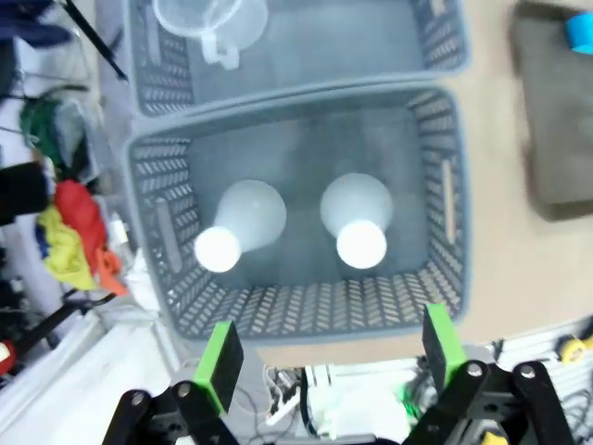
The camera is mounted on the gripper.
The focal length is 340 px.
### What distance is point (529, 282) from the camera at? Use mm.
Approx. 398 mm

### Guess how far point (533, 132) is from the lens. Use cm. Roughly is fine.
Approx. 34 cm

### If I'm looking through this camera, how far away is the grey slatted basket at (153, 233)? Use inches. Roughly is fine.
Approx. 13 in

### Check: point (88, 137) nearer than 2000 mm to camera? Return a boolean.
True

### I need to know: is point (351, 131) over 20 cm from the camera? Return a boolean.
True

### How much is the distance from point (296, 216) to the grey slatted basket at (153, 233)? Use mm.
Approx. 170 mm

